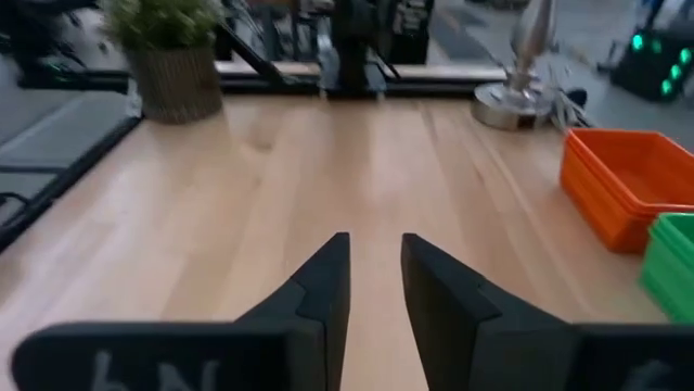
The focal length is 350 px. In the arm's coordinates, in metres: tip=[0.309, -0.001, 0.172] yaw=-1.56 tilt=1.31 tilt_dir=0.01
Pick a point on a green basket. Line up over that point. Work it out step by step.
Green basket: at (668, 265)
Spot straight below the gripper: below the picture
Offset right in the picture ≈ 0.259 m
Offset up in the picture ≈ 0.125 m
Picture right, in the arm's axes = (cos(yaw), sin(yaw)) = (cos(-1.56), sin(-1.56)) = (0.011, -1.000)
Picture up, in the arm's axes = (-sin(yaw), cos(yaw)) = (1.000, 0.011)
Move = offset right × picture right + offset up × picture up = 0.259 × (0.011, -1.000) + 0.125 × (1.000, 0.011) = (0.128, -0.258) m
Target = tip + move = (0.309, -0.001) + (0.128, -0.258) = (0.437, -0.259) m
Length of the move = √(0.128² + (-0.258)²) = 0.288 m
Lined up to begin with (within 0.02 m)? 0.288 ≥ 0.02, so no
